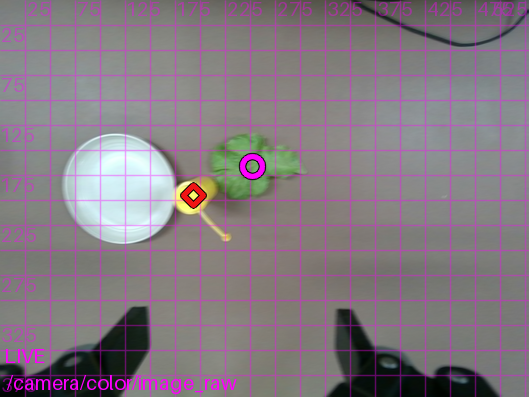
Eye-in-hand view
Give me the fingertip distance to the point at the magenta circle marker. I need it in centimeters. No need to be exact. Approximately 43 centimetres
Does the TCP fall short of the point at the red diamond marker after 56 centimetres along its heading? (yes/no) No
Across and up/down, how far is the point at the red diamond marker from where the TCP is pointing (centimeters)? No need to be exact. 9 centimetres to the left; 3 centimetres up
